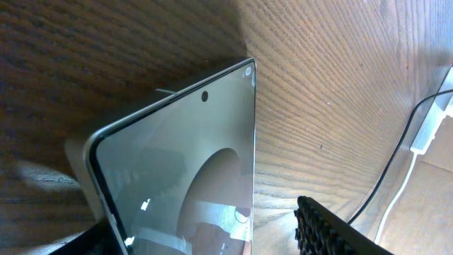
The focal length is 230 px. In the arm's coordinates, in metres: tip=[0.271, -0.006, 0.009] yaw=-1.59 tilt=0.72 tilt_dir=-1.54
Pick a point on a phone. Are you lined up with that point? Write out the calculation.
Phone: pixel (164, 166)
Going straight down, the gripper lands at: (214, 199)
Offset right in the image ≈ -0.023 m
Offset up in the image ≈ 0.029 m
Image right, in the arm's axes = (cos(yaw), sin(yaw)) = (cos(-1.59), sin(-1.59)) = (-0.019, -1.000)
Image up, in the arm's axes = (-sin(yaw), cos(yaw)) = (1.000, -0.019)
Move = offset right · image right + offset up · image up = -0.023 · (-0.019, -1.000) + 0.029 · (1.000, -0.019) = (0.029, 0.022) m
Target = tip + move = (0.271, -0.006) + (0.029, 0.022) = (0.300, 0.016) m
Length of the move = √(0.029² + 0.022²) = 0.036 m
Lined up (within 0.02 m)? 0.036 ≥ 0.02, so no
